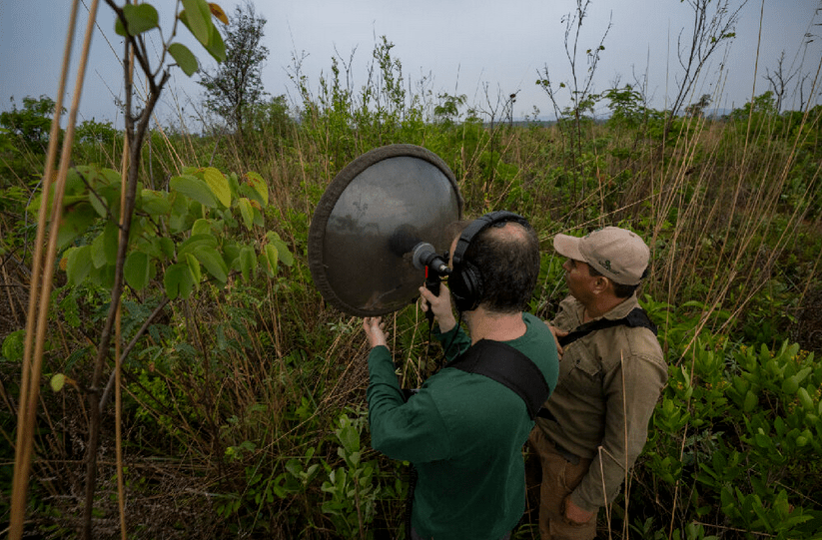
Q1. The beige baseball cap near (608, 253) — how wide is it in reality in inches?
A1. ~5.7in

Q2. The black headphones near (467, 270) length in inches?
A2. ~9.1in

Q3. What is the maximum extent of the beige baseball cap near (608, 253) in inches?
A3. ~11.2in

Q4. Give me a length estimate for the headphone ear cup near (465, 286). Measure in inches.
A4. ~4.2in

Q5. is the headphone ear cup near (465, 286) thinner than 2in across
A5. no

